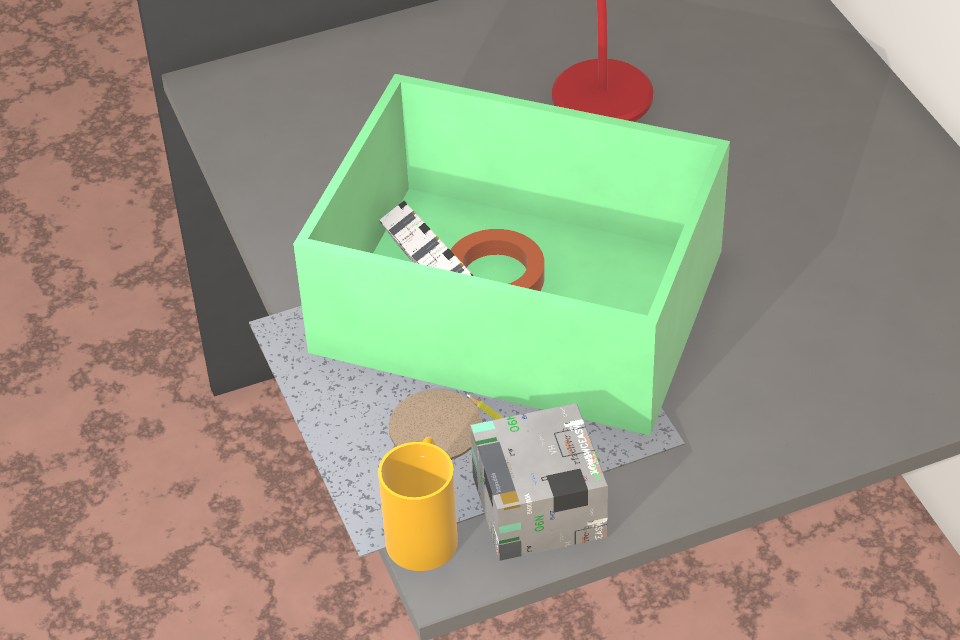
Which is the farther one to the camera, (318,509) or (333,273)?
(318,509)

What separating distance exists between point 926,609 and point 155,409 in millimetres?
1176

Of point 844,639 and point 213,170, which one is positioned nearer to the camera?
point 213,170

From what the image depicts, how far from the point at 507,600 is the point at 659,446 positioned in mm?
254

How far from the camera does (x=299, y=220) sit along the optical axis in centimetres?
241.1

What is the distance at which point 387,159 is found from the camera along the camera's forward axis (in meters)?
2.333

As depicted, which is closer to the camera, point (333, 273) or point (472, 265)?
point (333, 273)

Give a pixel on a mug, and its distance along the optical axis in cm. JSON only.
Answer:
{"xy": [418, 519], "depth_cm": 197.6}

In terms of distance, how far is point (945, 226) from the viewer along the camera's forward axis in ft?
7.773

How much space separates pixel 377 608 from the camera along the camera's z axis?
2.774 m

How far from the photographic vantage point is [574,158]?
230.8 cm

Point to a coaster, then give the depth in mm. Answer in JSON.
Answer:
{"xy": [435, 420], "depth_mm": 2172}

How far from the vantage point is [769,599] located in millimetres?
2764

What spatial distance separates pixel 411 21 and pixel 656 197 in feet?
1.769

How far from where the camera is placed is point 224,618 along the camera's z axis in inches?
109.06

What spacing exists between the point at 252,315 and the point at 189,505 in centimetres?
29.6

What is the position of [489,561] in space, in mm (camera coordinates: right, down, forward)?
(10, 247, 2045)

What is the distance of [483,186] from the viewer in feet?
7.841

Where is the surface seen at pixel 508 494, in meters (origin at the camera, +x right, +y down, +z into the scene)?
(0.028, 0.174, 1.993)
